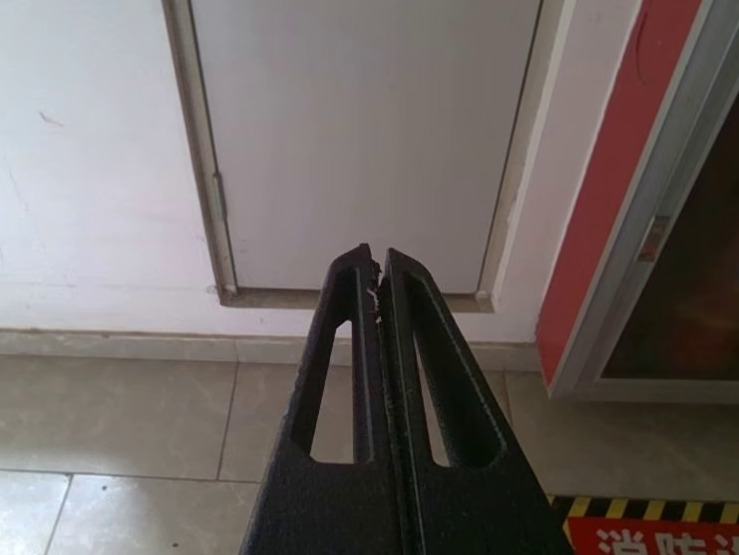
When point (686, 483) and point (5, 135) are compared by distance to the camera, the closer is point (5, 135).
The distance between the lens and point (459, 189) is 116.7cm.
Of point (225, 193) and point (355, 25), the one with the larger depth is point (225, 193).
Point (560, 409) has a depth from the camera of 140.0cm.
The z-distance from the camera to point (555, 368) is 121.2cm.
